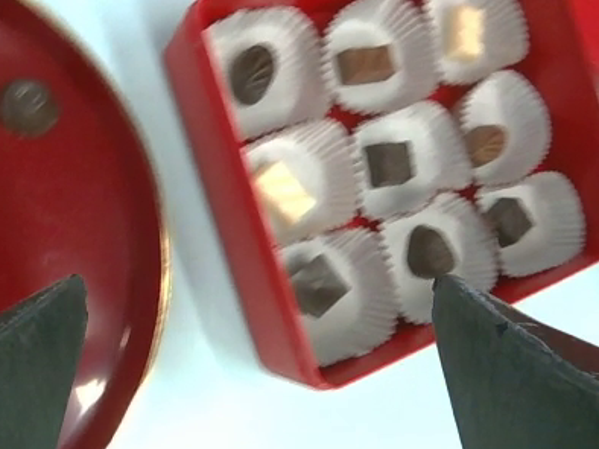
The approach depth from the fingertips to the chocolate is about 173 mm.
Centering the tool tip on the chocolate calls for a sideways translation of 79 mm right.
